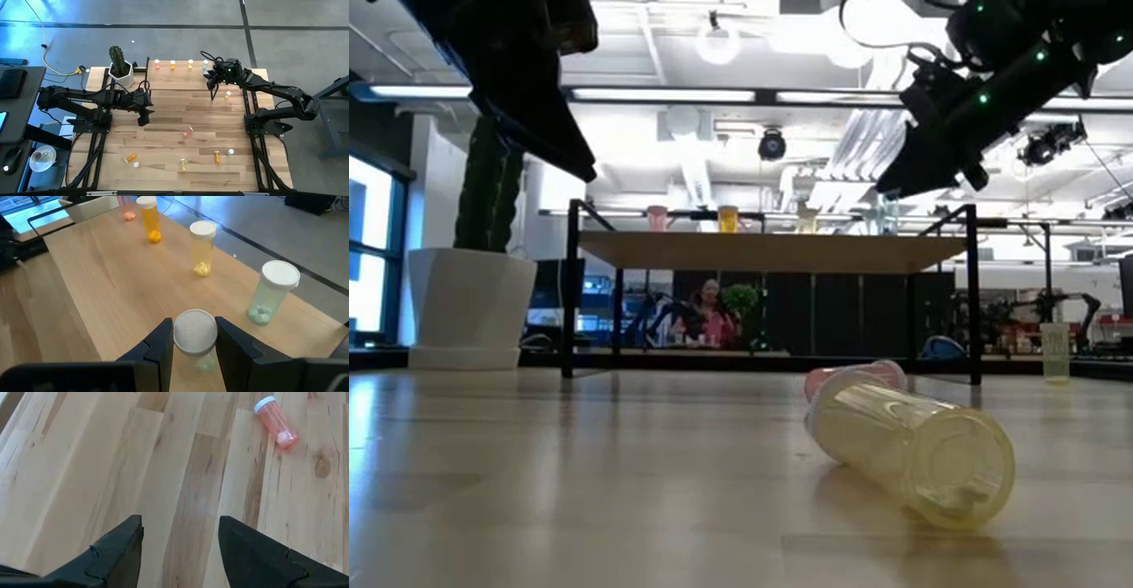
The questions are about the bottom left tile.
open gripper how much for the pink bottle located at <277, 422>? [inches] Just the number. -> 1
